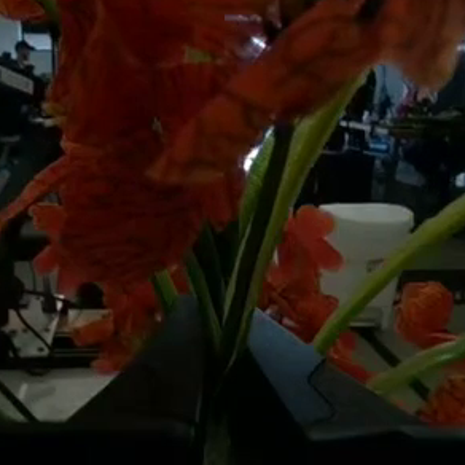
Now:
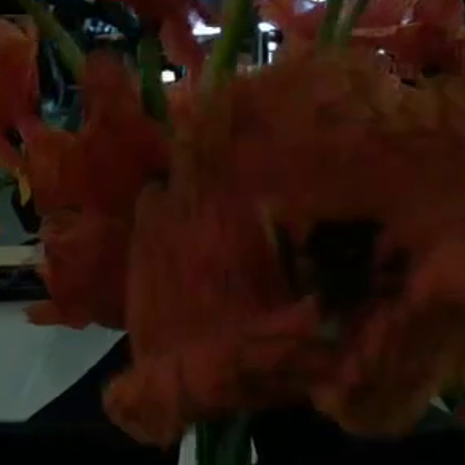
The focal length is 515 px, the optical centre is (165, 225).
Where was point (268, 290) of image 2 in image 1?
moved
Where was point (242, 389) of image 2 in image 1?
on the gripper
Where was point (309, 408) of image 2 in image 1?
on the gripper
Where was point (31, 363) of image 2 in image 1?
out of view
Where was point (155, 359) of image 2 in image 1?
on the gripper
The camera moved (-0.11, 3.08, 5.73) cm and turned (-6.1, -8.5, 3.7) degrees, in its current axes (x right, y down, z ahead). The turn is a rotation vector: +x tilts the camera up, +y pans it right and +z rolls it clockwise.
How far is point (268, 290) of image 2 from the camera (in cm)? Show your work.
In image 1: it moved, so can't triangulate
Estimated depth ~ 6.9 cm
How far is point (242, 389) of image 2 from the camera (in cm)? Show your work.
In image 1: it moves with the camera, so can't triangulate
Estimated depth ~ 6.7 cm
